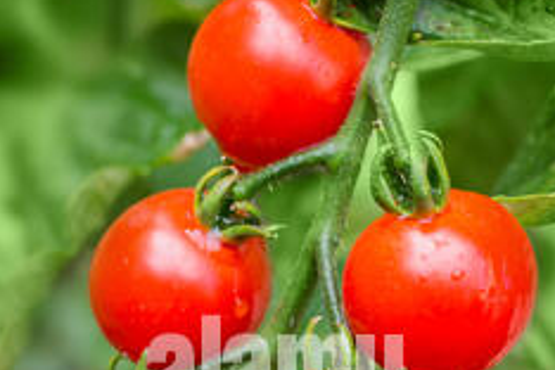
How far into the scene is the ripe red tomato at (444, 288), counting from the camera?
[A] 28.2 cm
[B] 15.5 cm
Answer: A
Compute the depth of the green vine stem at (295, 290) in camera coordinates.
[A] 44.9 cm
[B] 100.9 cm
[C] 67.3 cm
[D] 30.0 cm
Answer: D
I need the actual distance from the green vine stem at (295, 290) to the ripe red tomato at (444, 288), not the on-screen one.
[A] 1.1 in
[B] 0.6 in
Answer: A
